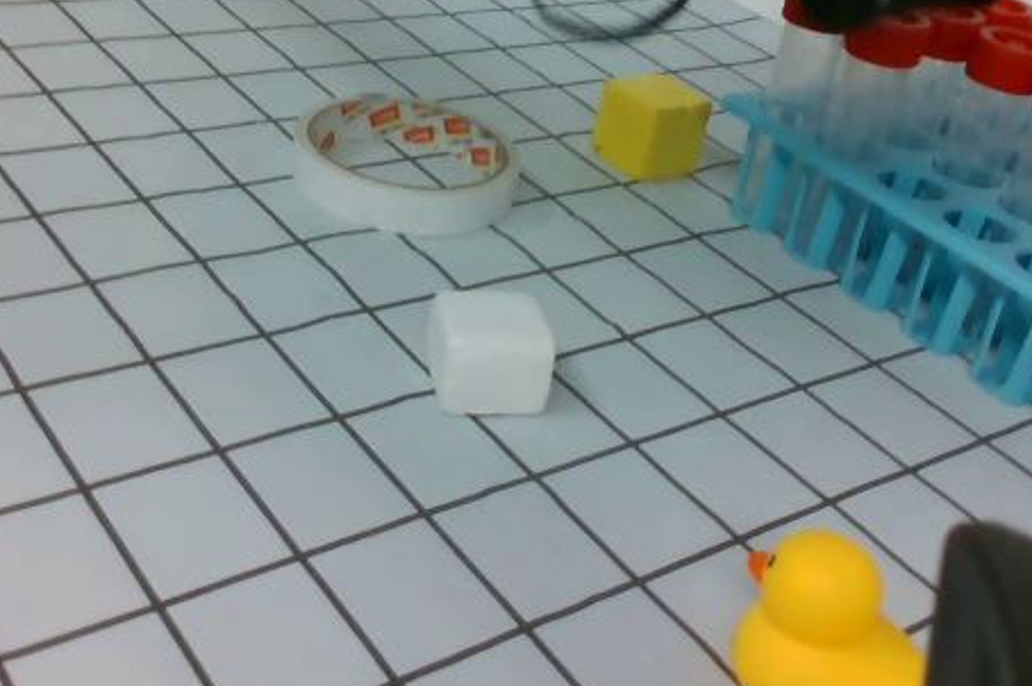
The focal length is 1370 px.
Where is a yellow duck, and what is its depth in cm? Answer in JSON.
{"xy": [835, 673], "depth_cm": 32.1}
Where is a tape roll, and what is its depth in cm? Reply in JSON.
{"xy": [344, 139], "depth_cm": 59.0}
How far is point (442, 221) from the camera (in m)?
0.532
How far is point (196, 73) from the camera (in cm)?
63.0
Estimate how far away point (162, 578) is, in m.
0.348
